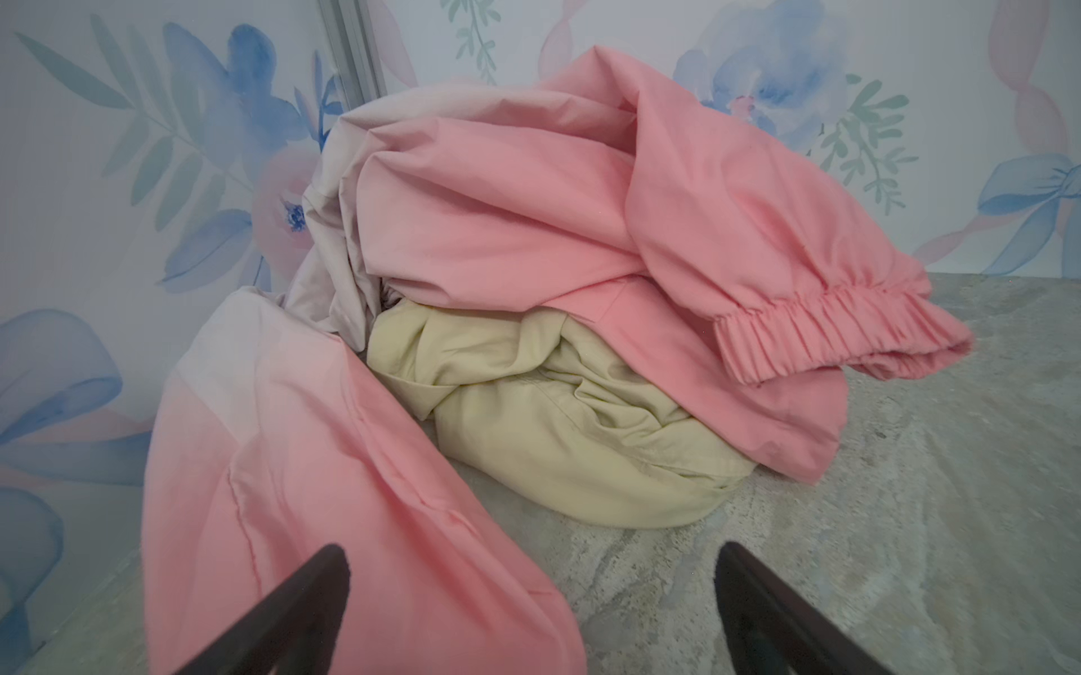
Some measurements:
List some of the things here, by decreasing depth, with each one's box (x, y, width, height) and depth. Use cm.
1. beige cloth garment: [368, 299, 387, 229]; 21.0 cm
2. pink jacket: [142, 289, 443, 386]; 18.1 cm
3. pink jacket: [305, 48, 668, 434]; 15.7 cm

